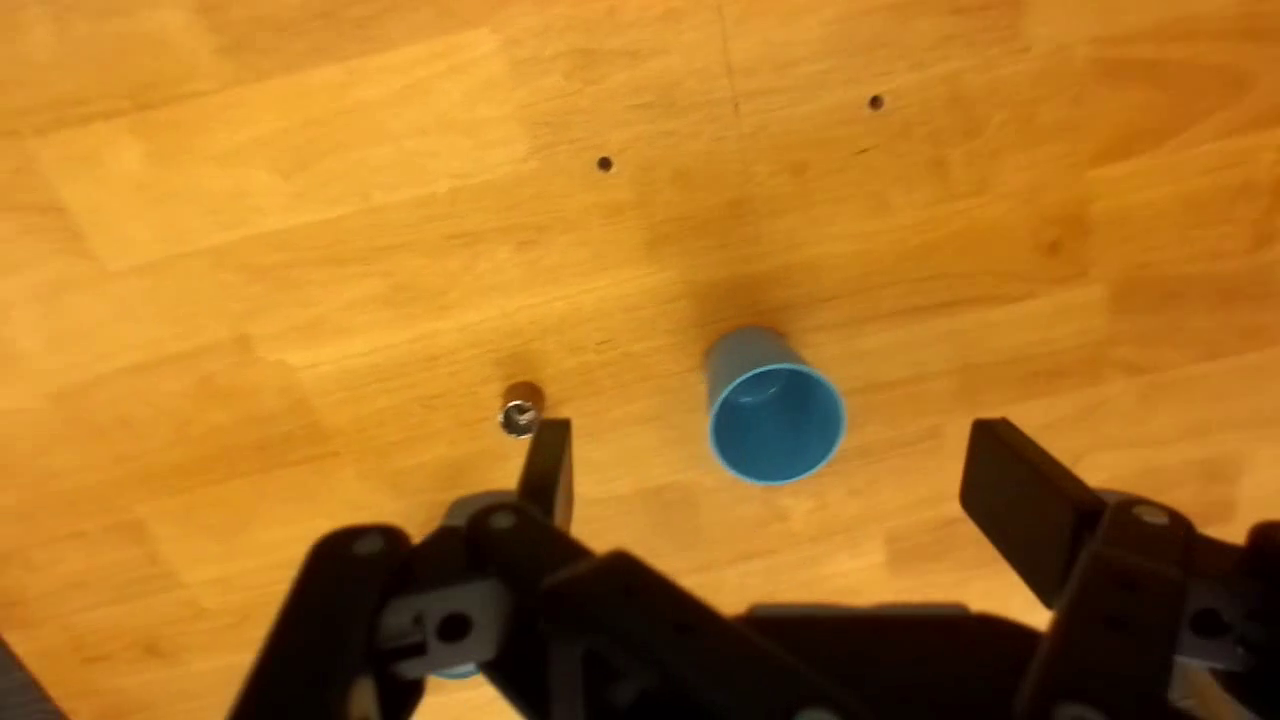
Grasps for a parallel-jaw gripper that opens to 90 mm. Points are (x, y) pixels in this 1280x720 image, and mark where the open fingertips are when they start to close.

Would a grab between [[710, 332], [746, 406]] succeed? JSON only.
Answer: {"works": true}

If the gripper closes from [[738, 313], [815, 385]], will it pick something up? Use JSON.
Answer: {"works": false, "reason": "blocked"}

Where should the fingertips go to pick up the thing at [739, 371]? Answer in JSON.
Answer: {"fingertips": [[699, 340], [786, 382]]}

